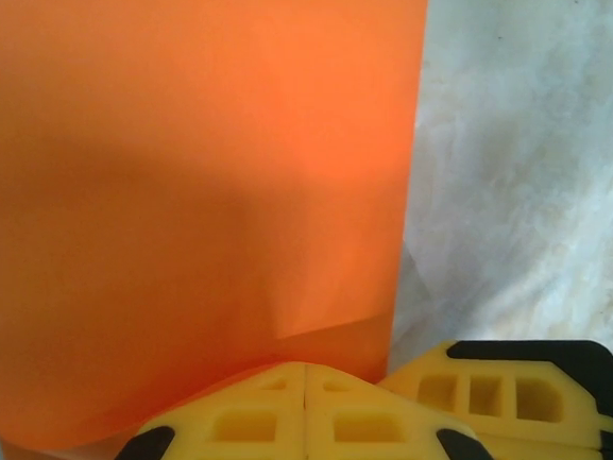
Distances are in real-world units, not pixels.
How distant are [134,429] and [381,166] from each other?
82 mm

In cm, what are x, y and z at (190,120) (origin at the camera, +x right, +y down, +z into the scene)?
(-2.1, -2.0, 7.5)

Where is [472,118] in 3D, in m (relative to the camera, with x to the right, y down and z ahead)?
(0.051, -0.034, 0.128)

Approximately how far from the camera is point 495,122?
13.7 cm

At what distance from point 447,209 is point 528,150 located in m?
0.05

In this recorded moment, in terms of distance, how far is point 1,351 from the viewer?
65 mm

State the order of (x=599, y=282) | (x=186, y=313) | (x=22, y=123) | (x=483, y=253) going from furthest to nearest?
1. (x=599, y=282)
2. (x=483, y=253)
3. (x=186, y=313)
4. (x=22, y=123)

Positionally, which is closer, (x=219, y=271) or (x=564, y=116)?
(x=219, y=271)

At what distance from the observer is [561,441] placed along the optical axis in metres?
0.08

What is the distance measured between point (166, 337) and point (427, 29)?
0.317 feet

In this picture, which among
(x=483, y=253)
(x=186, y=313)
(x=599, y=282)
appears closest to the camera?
(x=186, y=313)

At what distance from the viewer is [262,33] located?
0.08 metres

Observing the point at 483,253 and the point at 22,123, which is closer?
the point at 22,123

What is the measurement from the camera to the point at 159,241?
0.08 meters

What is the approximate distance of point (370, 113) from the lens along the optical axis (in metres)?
0.10

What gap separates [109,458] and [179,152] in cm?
6.1

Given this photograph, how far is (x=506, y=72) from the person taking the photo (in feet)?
0.44

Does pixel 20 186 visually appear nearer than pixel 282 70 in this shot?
Yes

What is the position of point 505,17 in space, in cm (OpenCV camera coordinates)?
(6.0, -6.4, 12.6)

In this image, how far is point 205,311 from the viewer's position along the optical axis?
86 millimetres

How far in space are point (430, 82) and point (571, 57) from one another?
8.5cm

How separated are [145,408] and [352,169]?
69 millimetres

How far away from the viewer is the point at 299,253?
0.10 metres
